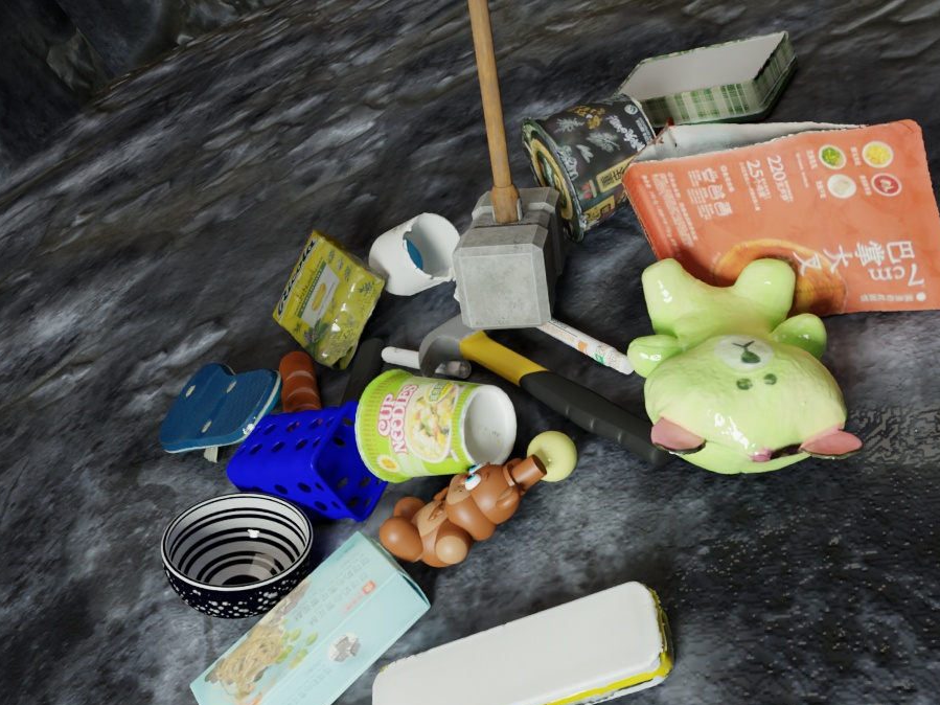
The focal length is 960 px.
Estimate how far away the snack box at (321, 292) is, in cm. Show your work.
Endpoints: (350, 252), (305, 350)
Real size ≈ 12.4 cm
Apparent size = √((350 − 305)² + (350 − 252)²) = 108 px
Depth = focal length × real size / apparent size = 960 × 12.4 / 108 = 110.2 cm
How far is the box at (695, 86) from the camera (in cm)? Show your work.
Endpoints: (617, 93), (795, 58)
Real size ≈ 20.9 cm
Apparent size = √((795 − 617)² + (93 − 58)²) = 181 px
Depth = focal length × real size / apparent size = 960 × 20.9 / 181 = 110.9 cm
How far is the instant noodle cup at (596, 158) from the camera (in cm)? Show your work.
Endpoints: (524, 119), (593, 228)
Real size ≈ 13.6 cm
Apparent size = √((593 − 524)² + (228 − 119)²) = 129 px
Depth = focal length × real size / apparent size = 960 × 13.6 / 129 = 101.2 cm
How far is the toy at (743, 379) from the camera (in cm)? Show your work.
Endpoints: (643, 272), (858, 449)
Real size ≈ 20.2 cm
Apparent size = √((858 − 643)² + (449 − 272)²) = 278 px
Depth = focal length × real size / apparent size = 960 × 20.2 / 278 = 69.8 cm
